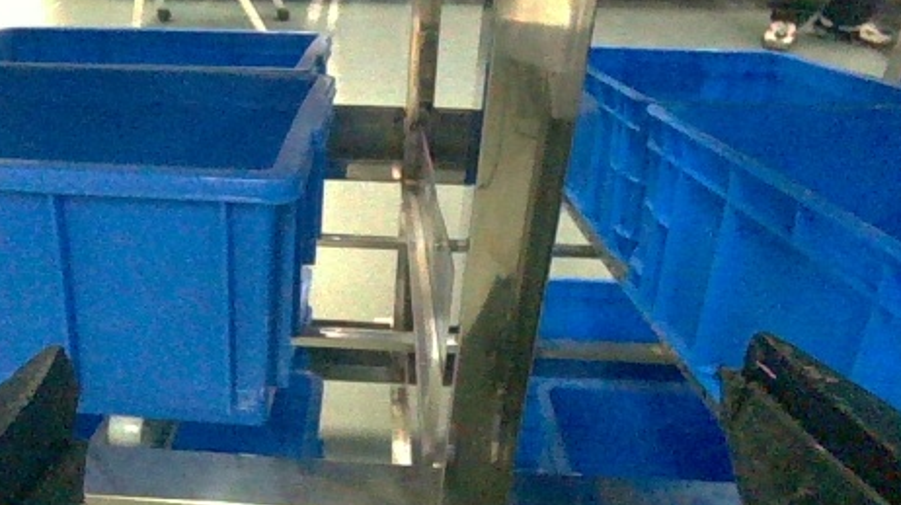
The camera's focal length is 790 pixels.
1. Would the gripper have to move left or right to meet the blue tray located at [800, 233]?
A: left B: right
B: right
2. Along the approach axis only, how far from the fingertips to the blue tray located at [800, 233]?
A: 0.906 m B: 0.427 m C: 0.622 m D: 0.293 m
D: 0.293 m
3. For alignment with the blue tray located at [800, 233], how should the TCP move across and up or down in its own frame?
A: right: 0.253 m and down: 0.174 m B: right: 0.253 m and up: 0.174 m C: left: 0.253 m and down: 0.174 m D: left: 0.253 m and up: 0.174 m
A: right: 0.253 m and down: 0.174 m
